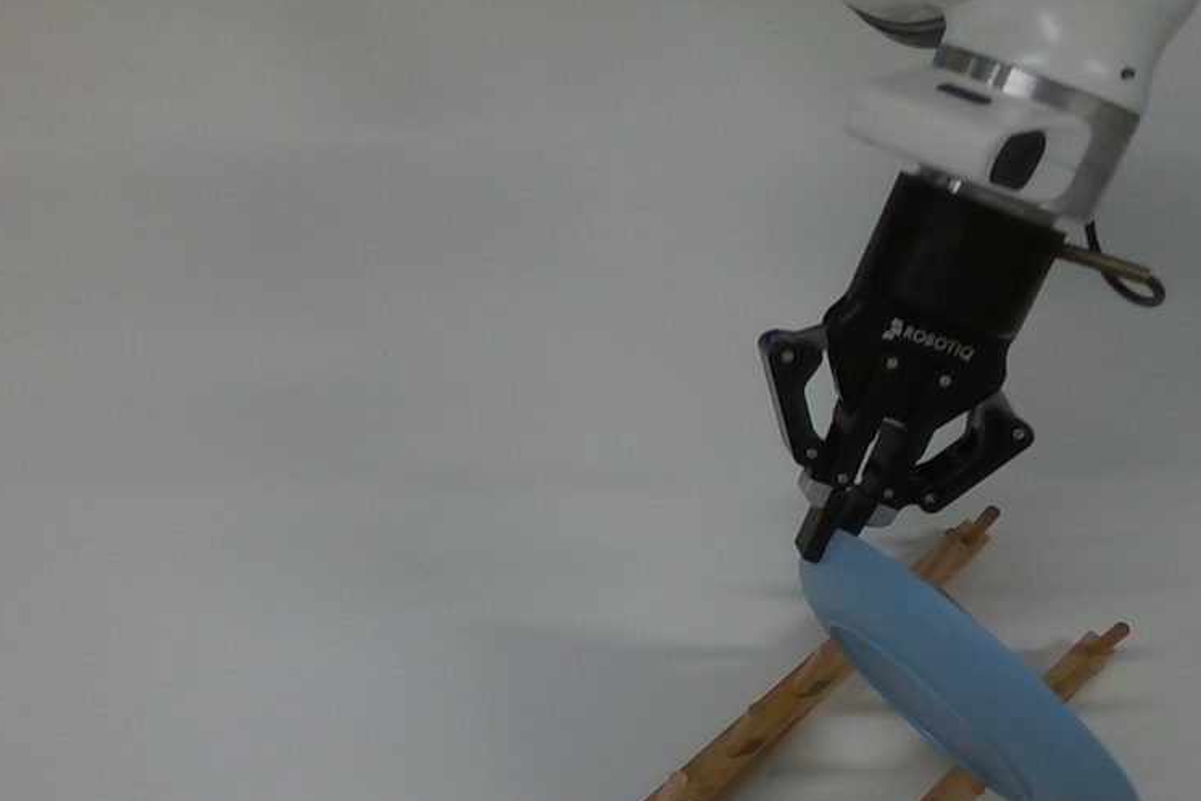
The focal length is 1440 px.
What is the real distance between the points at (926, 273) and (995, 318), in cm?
3.5
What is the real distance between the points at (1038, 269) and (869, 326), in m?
0.072
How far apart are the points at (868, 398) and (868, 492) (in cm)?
4.9
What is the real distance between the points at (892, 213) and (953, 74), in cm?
6.7
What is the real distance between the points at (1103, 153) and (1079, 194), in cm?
1.8
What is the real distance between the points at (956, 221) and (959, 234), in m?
0.005
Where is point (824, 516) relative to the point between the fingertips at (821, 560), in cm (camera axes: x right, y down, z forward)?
-0.2, -2.0, -1.6
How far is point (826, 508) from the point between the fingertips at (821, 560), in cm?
2.9
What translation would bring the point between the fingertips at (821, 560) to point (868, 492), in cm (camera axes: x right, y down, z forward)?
1.8, -3.1, -1.6
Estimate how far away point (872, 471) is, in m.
0.661
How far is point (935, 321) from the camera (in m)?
0.622
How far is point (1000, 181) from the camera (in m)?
0.586
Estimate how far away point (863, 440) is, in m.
0.634
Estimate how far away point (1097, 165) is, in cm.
57.9
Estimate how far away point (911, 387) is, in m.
0.632
